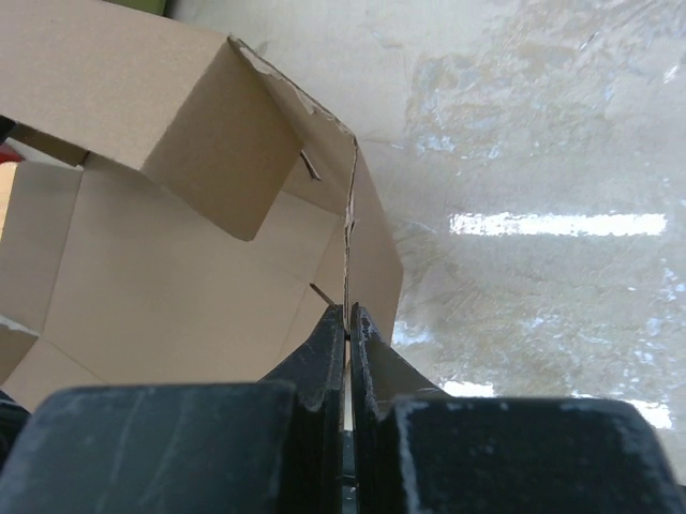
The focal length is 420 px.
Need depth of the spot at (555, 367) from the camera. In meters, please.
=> 0.282 m
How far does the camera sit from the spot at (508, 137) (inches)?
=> 11.9 in
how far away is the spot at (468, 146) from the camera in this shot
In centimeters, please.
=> 31.3 cm
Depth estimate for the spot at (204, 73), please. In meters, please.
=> 0.150 m
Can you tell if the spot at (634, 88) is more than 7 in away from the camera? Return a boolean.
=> True
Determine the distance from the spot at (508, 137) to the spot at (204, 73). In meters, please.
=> 0.227 m
